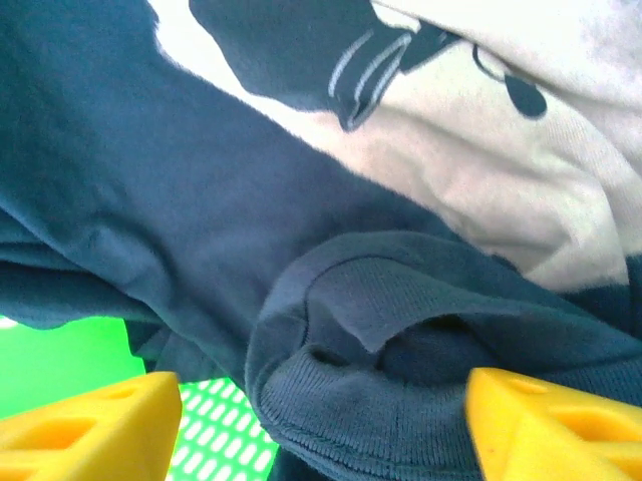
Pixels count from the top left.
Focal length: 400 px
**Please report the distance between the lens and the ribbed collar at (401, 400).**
9.2 centimetres.

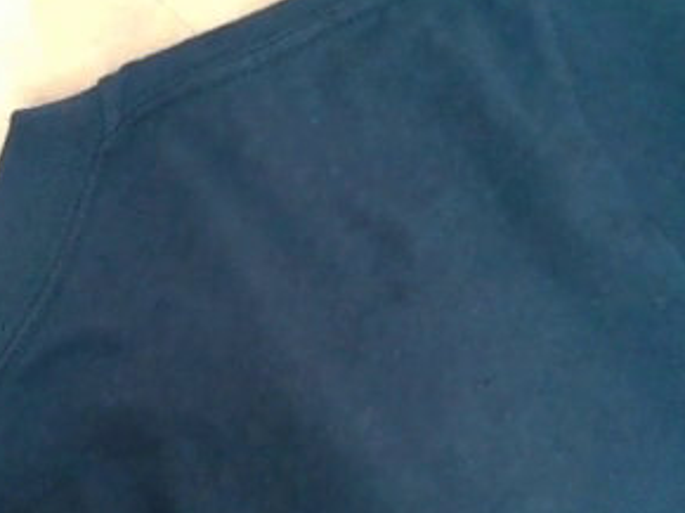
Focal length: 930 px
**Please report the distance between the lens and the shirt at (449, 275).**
26.0 centimetres.

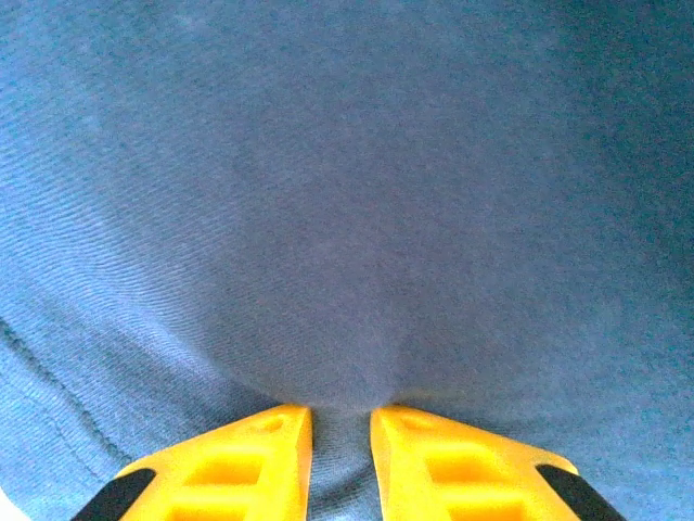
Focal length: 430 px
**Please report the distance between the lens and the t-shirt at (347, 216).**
7.4 centimetres.

